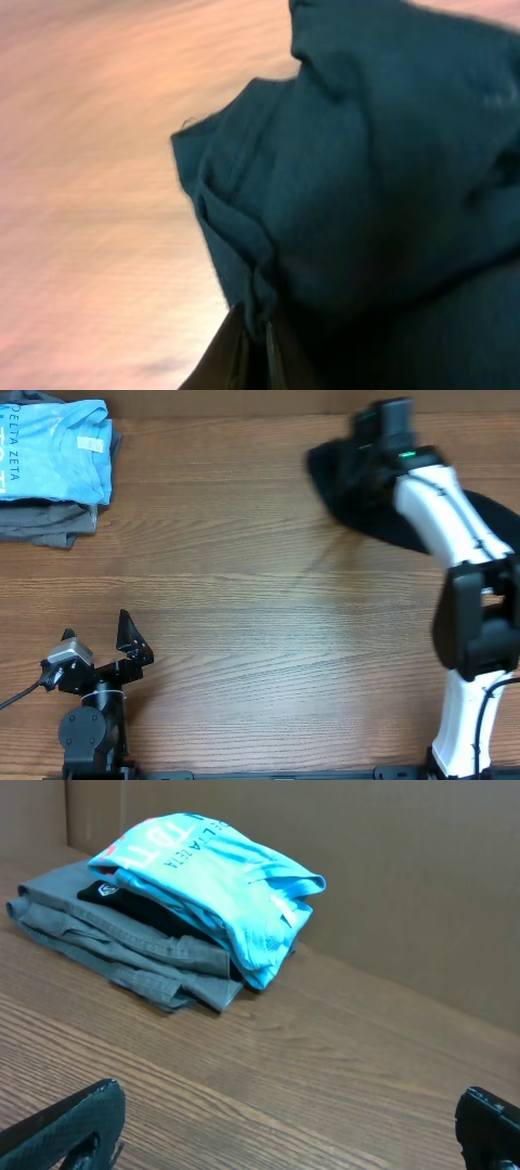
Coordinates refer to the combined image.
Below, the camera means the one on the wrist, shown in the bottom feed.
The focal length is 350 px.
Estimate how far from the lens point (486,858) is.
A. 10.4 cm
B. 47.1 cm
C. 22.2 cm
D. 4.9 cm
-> B. 47.1 cm
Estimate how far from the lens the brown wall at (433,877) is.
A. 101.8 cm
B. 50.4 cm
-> B. 50.4 cm
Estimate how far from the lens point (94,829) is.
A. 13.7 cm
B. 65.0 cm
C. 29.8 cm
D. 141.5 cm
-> B. 65.0 cm
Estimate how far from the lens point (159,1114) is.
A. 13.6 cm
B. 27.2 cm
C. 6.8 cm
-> B. 27.2 cm
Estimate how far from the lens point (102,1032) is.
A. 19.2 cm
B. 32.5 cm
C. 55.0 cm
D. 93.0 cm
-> B. 32.5 cm
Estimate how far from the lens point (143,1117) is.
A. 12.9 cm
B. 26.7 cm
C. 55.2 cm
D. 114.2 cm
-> B. 26.7 cm
